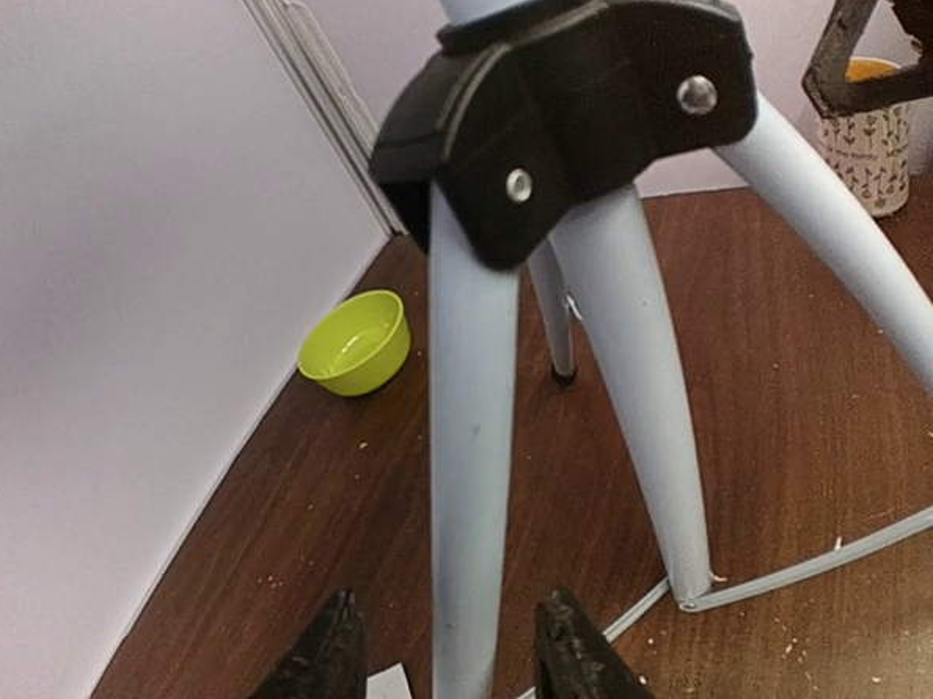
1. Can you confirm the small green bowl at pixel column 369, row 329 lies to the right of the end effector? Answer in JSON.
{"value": false}
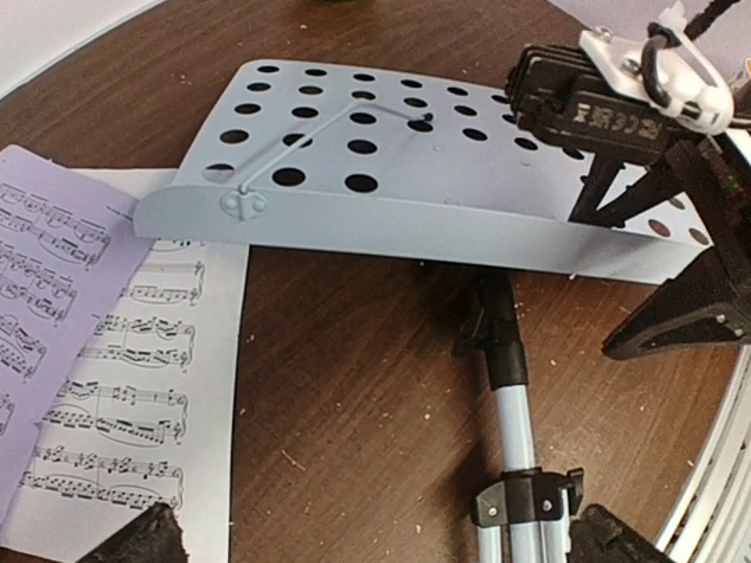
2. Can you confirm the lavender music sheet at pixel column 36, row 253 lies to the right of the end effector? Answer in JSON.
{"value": false}
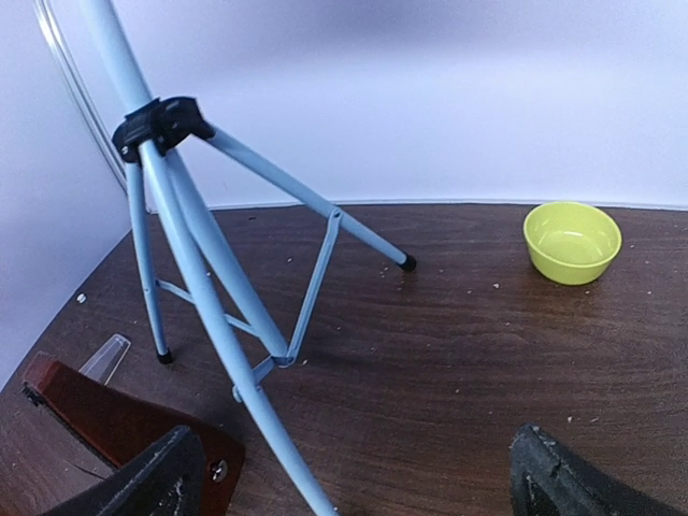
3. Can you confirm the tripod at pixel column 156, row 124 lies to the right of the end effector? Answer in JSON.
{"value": false}
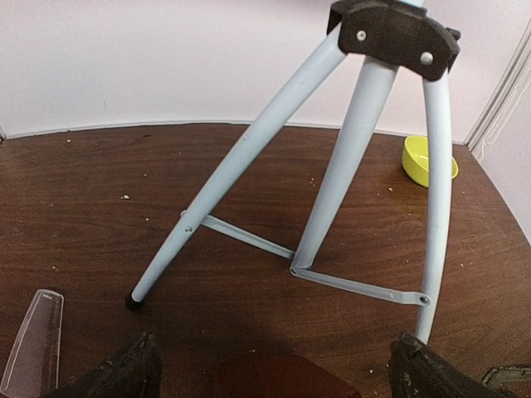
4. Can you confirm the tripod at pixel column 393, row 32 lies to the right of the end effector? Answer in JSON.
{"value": true}
